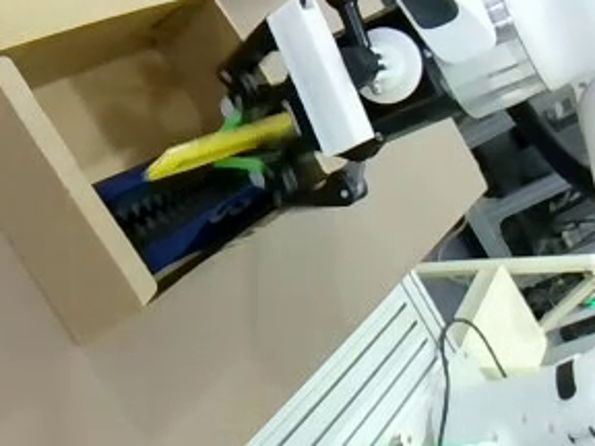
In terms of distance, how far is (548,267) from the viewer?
4.657ft

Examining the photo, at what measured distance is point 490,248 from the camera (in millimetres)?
2580

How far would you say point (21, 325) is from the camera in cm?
46.3

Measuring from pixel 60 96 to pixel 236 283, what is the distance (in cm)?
20.9

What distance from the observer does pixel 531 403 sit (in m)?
0.879

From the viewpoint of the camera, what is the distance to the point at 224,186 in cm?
51.2

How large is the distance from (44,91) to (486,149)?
241.2cm

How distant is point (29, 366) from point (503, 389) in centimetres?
65.3

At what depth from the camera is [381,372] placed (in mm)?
932

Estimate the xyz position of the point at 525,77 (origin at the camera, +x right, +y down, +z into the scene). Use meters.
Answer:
(0.130, -0.083, 0.409)

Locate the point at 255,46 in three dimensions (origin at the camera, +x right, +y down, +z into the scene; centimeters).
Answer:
(-2.5, -11.5, 47.9)

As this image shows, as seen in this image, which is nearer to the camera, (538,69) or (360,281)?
(538,69)

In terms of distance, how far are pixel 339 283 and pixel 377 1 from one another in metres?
0.481

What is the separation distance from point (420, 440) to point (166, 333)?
1.670 feet

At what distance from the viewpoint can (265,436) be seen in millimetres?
759

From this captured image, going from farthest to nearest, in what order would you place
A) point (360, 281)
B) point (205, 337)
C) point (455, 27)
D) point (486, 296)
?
point (486, 296), point (360, 281), point (205, 337), point (455, 27)

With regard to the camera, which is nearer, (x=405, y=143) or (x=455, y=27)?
(x=455, y=27)

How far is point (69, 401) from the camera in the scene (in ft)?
1.537

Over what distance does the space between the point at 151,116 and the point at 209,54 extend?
0.073 meters

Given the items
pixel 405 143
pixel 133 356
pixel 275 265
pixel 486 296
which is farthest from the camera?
pixel 486 296

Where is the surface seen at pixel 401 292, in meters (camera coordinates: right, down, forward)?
(0.143, 0.092, 1.019)

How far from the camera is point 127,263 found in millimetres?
441
